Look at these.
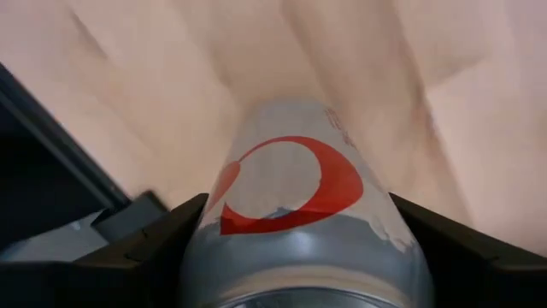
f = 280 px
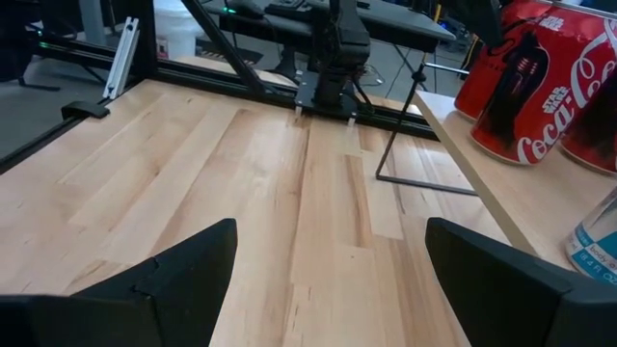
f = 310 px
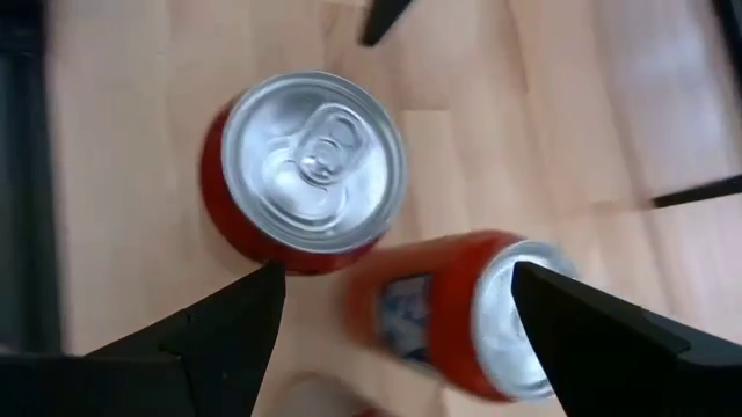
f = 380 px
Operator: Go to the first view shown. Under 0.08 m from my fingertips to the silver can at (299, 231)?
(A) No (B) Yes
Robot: B
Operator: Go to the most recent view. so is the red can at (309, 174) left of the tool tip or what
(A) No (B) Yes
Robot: B
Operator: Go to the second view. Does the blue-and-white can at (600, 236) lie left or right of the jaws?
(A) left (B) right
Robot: B
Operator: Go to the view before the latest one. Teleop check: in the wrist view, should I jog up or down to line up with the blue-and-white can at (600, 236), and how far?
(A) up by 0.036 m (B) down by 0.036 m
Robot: B
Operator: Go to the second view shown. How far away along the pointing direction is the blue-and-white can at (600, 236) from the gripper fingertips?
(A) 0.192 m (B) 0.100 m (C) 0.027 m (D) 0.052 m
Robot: D
